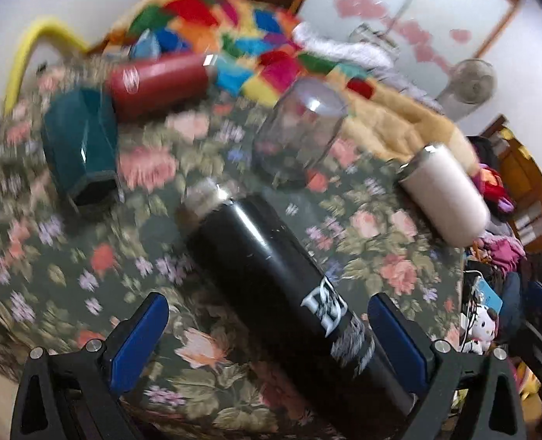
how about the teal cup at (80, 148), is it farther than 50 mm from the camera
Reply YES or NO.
YES
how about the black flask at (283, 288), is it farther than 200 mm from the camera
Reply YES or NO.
NO
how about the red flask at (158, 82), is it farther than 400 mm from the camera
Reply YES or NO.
NO
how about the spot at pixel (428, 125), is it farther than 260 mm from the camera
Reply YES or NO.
YES
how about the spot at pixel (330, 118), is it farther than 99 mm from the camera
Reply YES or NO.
YES
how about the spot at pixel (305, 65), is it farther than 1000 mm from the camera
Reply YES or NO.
NO
